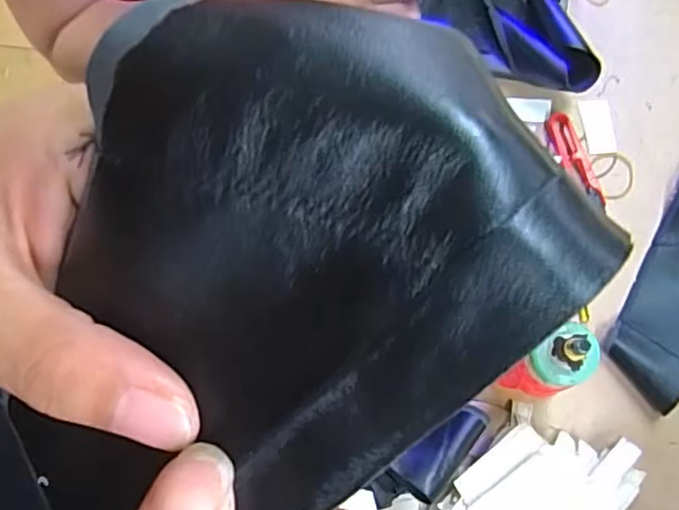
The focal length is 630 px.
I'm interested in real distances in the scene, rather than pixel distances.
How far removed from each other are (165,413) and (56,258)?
0.042 m

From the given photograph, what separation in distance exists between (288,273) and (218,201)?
0.018 metres

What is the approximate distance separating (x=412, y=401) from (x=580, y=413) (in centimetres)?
49.2

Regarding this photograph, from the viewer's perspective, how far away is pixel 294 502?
116 millimetres

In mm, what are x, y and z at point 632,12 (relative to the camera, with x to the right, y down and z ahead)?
(287, -236, 632)

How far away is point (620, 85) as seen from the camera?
0.615 metres

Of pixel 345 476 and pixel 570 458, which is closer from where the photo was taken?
pixel 345 476

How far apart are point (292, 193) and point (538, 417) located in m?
0.491

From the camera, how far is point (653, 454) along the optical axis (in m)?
0.530

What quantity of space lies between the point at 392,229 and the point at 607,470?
0.477 meters

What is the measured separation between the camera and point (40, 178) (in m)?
0.126

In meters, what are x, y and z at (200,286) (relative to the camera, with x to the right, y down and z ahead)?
(-0.027, 0.006, 0.123)

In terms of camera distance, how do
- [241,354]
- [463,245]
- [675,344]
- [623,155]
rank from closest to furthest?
[463,245] < [241,354] < [675,344] < [623,155]

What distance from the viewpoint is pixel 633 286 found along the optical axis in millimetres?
567

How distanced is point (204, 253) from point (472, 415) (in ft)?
1.332

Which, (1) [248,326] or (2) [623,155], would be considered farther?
(2) [623,155]

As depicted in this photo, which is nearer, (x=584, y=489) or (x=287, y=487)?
(x=287, y=487)

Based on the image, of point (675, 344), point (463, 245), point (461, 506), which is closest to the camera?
point (463, 245)

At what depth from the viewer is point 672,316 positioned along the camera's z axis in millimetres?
545

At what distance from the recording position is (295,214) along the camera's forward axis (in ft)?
0.367

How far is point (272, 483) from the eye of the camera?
11.8cm

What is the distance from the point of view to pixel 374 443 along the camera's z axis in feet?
0.363

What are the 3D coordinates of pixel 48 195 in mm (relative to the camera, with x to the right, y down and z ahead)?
(-57, -12, 128)
